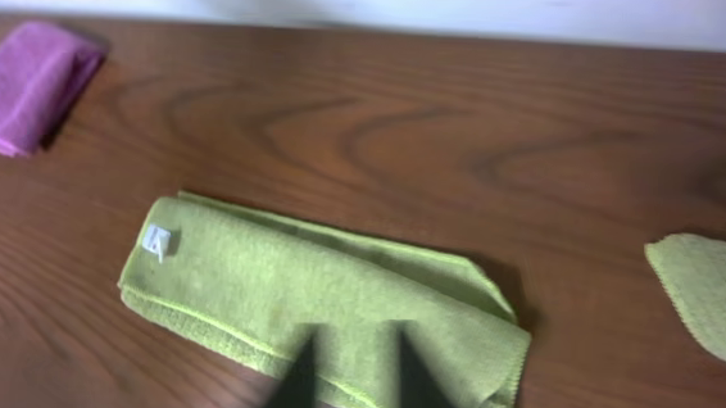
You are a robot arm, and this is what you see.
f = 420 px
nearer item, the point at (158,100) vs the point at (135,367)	point at (135,367)
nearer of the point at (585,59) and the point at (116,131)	point at (585,59)
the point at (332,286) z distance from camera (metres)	0.287
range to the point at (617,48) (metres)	0.297
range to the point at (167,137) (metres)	0.404
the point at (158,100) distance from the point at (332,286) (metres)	0.286
